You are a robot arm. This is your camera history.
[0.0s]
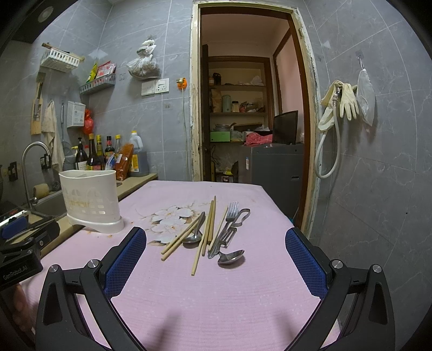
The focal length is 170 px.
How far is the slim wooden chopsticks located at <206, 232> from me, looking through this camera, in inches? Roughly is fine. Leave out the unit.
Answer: 13
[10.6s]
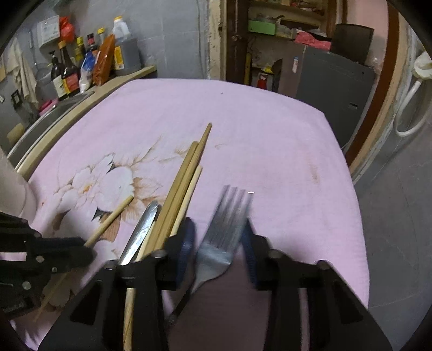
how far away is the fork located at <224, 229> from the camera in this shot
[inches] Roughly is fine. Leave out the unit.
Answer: 5
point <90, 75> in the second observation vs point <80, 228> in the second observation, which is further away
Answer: point <90, 75> in the second observation
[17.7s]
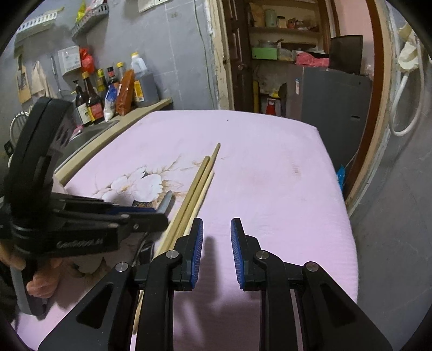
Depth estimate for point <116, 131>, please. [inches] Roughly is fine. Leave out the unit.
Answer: 17
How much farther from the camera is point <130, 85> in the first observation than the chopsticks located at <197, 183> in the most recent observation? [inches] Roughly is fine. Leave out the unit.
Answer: 23
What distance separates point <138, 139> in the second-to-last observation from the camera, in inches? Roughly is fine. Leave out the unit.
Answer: 7
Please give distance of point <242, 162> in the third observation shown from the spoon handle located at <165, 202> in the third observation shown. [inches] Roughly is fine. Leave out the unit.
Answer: 5
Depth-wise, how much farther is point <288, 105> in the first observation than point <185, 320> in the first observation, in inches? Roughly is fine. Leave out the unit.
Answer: 55
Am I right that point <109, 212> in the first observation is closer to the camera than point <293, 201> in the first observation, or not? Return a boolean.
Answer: True
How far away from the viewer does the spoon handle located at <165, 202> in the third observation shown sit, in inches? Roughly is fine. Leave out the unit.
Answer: 7
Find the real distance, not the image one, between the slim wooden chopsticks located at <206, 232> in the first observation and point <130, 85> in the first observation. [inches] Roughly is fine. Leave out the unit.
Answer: 38
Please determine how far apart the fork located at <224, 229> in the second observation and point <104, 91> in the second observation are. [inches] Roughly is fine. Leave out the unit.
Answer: 20
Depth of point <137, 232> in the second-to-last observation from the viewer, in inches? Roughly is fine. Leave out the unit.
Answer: 5
